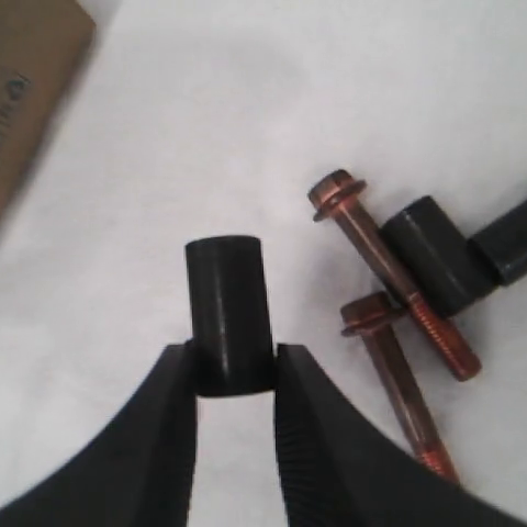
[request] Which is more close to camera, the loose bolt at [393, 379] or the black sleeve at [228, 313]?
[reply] The black sleeve
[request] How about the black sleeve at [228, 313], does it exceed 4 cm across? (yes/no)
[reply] No
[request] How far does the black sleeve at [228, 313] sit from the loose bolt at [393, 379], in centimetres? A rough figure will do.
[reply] 8 cm
